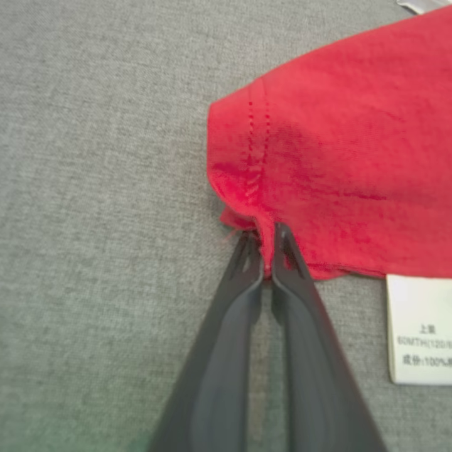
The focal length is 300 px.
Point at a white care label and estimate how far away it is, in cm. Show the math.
Pixel: (425, 299)
Endpoints: (425, 278), (429, 384)
Span in the image = sqrt((429 - 425)**2 + (384 - 278)**2) = 106 px
Real span ~ 3.3 cm
Depth = focal length * real span / span in the image = 300 * 3.3 / 106 = 9.3 cm
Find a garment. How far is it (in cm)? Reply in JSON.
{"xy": [429, 142], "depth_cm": 10.3}
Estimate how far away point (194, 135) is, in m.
0.110
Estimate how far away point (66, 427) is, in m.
0.067
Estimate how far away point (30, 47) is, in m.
0.113
